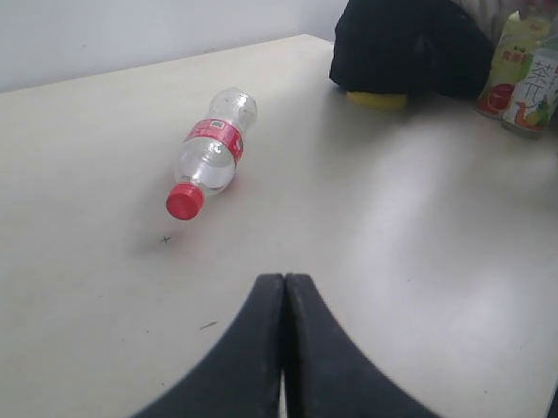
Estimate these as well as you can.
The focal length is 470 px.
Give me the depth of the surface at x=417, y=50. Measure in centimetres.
73cm
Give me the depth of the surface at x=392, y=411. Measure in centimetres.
6cm
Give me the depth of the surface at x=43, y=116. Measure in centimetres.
60cm
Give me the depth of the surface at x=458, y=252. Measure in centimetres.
47cm
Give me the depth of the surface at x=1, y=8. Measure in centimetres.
59cm
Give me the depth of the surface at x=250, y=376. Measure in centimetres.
7cm
